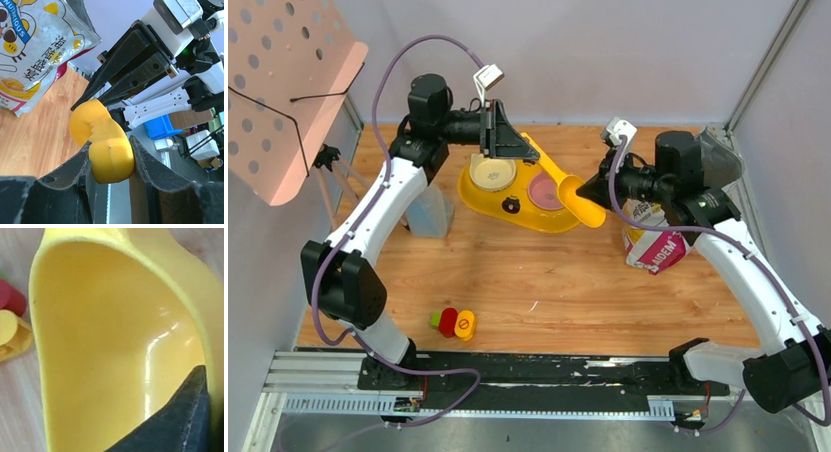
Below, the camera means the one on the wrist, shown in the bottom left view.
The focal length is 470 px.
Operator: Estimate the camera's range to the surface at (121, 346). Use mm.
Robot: 160
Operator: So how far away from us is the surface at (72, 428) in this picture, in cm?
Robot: 16.3
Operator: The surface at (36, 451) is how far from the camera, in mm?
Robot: 490
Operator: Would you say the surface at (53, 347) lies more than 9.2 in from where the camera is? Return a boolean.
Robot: false
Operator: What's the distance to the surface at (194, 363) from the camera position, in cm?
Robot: 15.3
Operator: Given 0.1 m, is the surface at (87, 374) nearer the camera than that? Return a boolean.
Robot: false
